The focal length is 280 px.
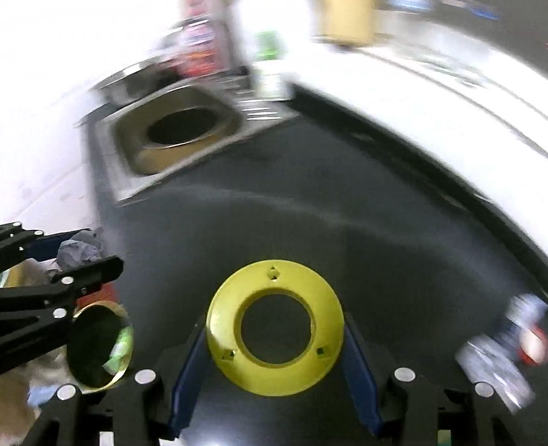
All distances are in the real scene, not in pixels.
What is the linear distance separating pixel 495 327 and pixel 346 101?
483 millimetres

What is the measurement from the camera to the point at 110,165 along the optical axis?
21.76 inches

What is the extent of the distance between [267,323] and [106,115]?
88.4 cm

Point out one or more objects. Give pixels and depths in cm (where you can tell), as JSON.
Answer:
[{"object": "red cap", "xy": [533, 347]}, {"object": "gold-rimmed bin", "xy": [99, 351]}, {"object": "blister pack", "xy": [496, 374], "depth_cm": 21.6}, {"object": "yellow tape spool", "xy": [274, 326], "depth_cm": 30.3}]

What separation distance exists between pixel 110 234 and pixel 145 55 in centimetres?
81.3

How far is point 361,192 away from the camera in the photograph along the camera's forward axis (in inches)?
16.68

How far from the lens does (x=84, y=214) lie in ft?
3.54

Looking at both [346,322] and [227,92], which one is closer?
[346,322]

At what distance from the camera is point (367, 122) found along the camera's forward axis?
1.625 feet

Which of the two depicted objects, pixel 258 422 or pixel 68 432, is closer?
pixel 68 432

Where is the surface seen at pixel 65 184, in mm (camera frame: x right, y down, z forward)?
(-877, -189, 944)

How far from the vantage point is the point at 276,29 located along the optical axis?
0.56 metres

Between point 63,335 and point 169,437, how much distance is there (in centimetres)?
9.5

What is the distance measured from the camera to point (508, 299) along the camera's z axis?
279 millimetres

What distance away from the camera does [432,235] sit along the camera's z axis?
361 millimetres

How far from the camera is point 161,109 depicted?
0.79m

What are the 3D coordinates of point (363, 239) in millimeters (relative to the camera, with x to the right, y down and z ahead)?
(121, 21, 368)

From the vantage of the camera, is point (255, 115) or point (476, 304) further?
point (255, 115)
